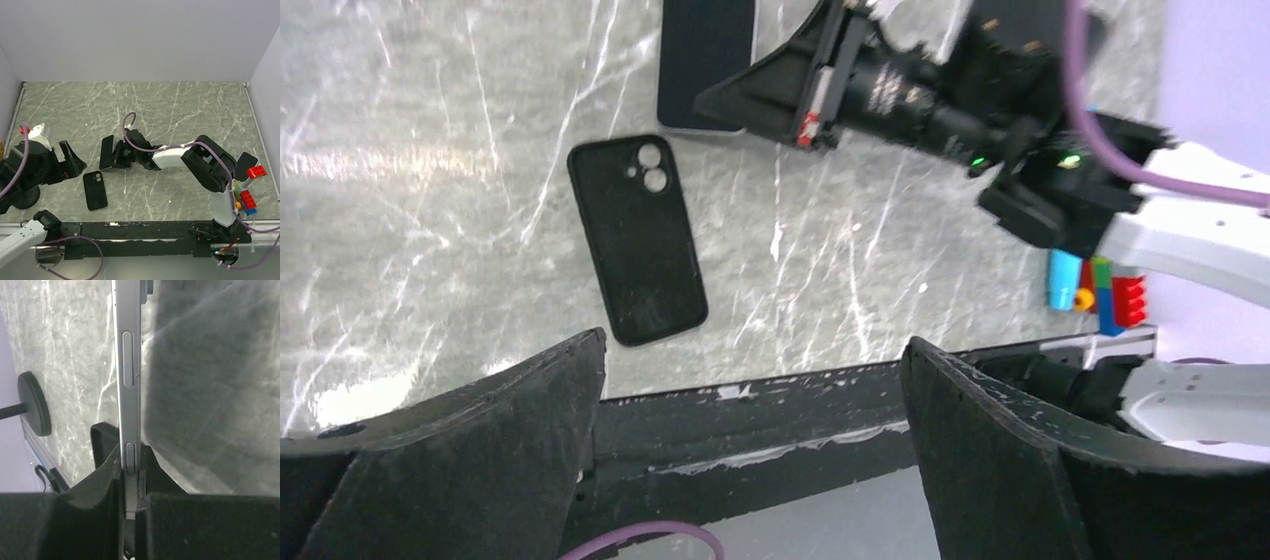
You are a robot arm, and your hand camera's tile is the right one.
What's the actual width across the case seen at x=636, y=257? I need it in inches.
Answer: That'd be about 3 inches.
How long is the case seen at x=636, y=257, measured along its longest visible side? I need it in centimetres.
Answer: It measures roughly 15 centimetres.
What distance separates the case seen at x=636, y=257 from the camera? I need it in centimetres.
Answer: About 38 centimetres from the camera.
